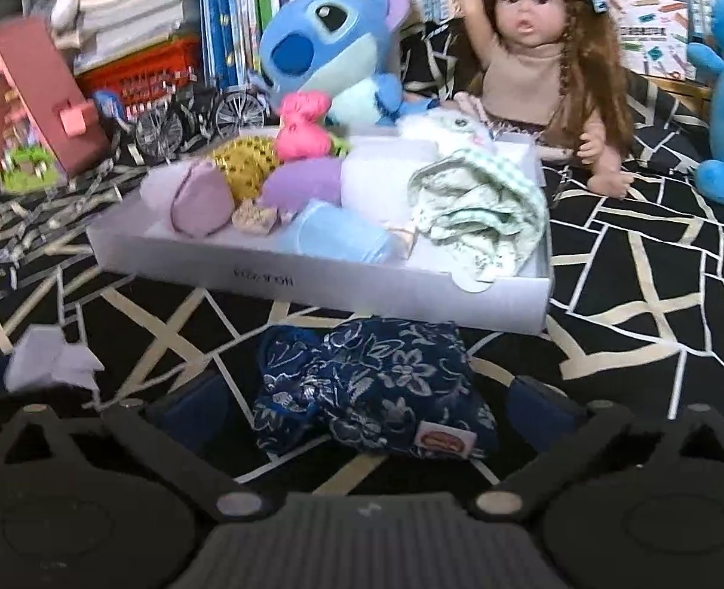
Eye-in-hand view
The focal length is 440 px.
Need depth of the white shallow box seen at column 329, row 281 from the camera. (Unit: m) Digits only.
0.223
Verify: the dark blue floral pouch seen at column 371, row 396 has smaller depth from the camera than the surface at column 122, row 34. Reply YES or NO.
YES
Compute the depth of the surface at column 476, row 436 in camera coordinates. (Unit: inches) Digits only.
4.9
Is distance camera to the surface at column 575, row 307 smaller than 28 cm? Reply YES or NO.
YES
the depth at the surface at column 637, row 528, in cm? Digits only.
4.6
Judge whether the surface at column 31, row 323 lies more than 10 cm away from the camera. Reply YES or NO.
YES
